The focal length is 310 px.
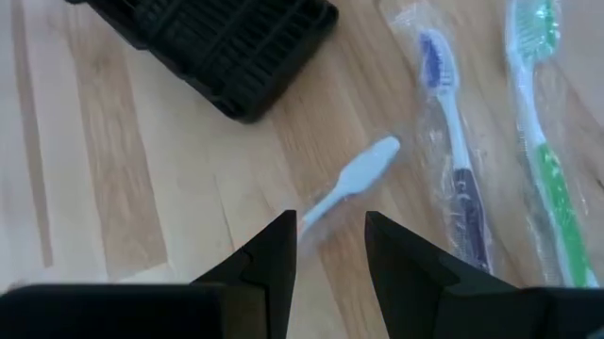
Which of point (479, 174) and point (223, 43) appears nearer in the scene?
point (479, 174)

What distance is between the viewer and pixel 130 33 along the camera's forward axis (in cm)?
19.1

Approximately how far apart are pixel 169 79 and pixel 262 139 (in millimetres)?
83

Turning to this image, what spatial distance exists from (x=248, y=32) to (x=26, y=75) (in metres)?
0.211

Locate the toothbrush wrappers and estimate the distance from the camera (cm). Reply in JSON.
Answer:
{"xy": [453, 141], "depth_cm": 13.6}

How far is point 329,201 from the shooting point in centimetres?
14.1

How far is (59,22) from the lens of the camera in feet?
0.811

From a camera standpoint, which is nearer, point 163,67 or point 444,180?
point 444,180

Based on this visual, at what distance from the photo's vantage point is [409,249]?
7.5 centimetres

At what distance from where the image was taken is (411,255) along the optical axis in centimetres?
7.0

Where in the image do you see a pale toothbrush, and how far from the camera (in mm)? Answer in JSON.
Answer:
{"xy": [351, 177], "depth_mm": 138}

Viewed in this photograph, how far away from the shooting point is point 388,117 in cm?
15.1

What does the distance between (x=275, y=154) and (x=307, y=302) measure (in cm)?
7.7

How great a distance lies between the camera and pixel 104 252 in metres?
0.193

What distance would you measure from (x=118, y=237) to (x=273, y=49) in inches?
5.88

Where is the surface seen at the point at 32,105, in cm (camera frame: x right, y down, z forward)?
(-21.3, -5.1, 23.9)

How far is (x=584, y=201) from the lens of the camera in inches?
4.75

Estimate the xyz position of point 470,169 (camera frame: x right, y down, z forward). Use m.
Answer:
(0.073, 0.000, 0.132)

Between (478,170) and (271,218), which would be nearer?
(478,170)
